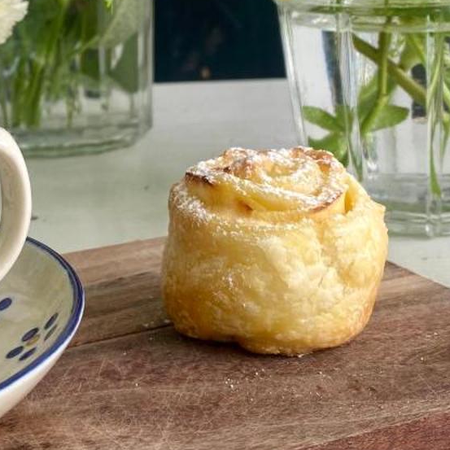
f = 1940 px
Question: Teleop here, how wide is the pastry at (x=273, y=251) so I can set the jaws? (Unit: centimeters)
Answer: 4.9cm

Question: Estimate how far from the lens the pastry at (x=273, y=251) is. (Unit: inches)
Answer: 16.9in

